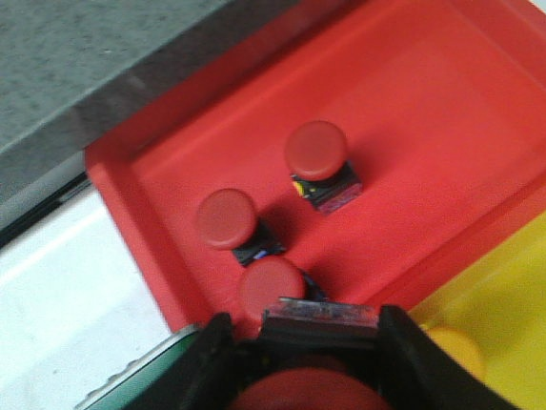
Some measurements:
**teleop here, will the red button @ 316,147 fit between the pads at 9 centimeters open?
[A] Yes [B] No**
[A]

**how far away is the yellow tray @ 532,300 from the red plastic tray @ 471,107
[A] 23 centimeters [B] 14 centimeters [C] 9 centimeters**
[B]

